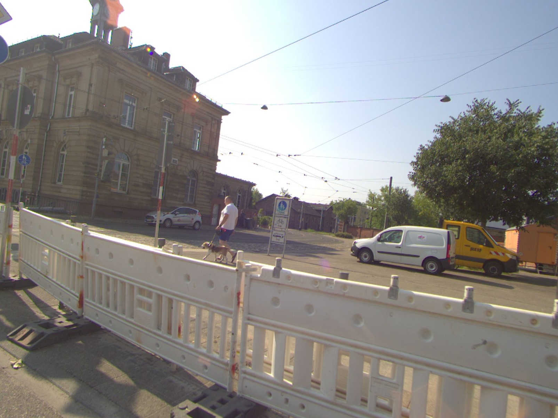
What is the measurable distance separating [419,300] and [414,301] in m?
0.17

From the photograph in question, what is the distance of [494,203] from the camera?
17772 millimetres

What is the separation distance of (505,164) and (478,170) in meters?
4.77

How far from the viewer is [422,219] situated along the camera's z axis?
2642 inches

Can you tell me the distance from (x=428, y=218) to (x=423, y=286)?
2225 inches

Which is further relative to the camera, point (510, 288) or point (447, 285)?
point (510, 288)

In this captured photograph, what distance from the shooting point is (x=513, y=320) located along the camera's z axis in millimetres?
6522

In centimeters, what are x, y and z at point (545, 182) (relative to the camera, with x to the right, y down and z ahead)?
(1209, -115, 1595)

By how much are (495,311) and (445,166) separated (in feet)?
41.7

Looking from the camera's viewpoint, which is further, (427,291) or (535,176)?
(535,176)

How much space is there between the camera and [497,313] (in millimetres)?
7102

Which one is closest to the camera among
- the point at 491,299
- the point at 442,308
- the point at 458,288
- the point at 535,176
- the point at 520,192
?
the point at 442,308

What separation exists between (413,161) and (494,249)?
6073 mm

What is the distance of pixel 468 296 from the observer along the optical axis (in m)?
8.80

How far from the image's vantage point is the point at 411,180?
66.8 feet

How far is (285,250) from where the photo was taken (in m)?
16.9

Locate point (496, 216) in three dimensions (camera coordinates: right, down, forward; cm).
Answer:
(1131, 36, 1821)

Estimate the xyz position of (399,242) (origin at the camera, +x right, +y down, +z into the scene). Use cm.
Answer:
(501, 134, 1435)

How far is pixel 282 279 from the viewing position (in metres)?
7.66

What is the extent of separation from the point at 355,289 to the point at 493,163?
15647mm

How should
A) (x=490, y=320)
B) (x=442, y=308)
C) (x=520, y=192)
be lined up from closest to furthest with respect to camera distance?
(x=490, y=320), (x=442, y=308), (x=520, y=192)

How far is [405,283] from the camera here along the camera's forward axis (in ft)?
33.1

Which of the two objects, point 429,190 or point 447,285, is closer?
point 447,285
